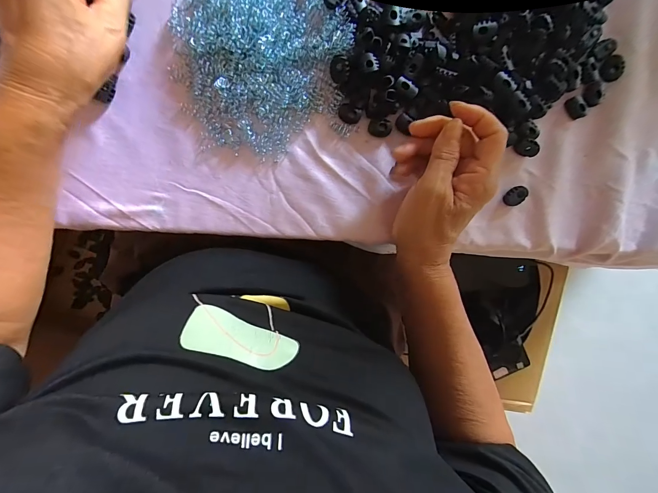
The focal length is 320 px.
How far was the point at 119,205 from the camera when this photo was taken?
0.31 metres

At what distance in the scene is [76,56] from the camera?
223 mm

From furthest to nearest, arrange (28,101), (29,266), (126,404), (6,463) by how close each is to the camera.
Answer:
1. (29,266)
2. (28,101)
3. (126,404)
4. (6,463)

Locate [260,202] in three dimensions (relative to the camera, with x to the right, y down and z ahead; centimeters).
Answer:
(-6.8, -4.3, 31.5)

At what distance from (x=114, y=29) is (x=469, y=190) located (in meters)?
0.30

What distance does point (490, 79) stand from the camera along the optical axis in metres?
0.29

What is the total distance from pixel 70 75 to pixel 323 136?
0.20m

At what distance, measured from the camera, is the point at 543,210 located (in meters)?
0.32

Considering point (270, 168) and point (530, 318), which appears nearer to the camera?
point (270, 168)

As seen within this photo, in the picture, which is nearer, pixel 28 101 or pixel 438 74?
pixel 28 101

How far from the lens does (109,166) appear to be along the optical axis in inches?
12.00

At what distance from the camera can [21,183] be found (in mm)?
231

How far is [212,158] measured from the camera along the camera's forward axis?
308 millimetres

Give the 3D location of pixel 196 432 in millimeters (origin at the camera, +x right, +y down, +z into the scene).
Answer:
(-68, 95, 162)

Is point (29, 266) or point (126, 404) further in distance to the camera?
point (29, 266)

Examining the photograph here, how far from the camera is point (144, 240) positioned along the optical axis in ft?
1.29

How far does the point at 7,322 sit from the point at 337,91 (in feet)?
1.11

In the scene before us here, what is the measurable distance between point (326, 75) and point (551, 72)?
20.6 centimetres

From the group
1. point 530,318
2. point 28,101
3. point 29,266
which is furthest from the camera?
point 530,318

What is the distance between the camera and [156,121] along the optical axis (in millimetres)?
302

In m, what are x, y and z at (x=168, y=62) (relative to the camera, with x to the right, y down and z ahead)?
(-0.149, -0.170, 0.295)

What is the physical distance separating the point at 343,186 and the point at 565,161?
0.737 feet
